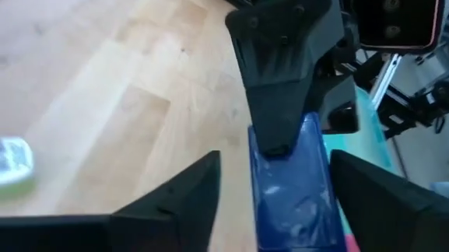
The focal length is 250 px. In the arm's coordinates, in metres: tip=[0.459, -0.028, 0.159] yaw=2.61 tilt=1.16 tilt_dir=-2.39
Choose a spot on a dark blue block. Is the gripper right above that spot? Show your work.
Dark blue block: at (296, 211)
Going straight down, the gripper lands at: (274, 158)
Error right in the image ≈ 0.009 m
Error up in the image ≈ -0.021 m
Image right, in the arm's axes = (cos(yaw), sin(yaw)) = (cos(2.61), sin(2.61)) = (-0.862, 0.507)
Image up, in the arm's axes = (-sin(yaw), cos(yaw)) = (-0.507, -0.862)
Move = error right × image right + error up × image up = 0.009 × (-0.862, 0.507) + (-0.021) × (-0.507, -0.862) = (0.003, 0.023) m
Goal = tip + move = (0.459, -0.028) + (0.003, 0.023) = (0.462, -0.005) m
Distance to move = √(0.003² + 0.023²) = 0.023 m
Lined up (within 0.02 m)? 0.023 ≥ 0.02, so no
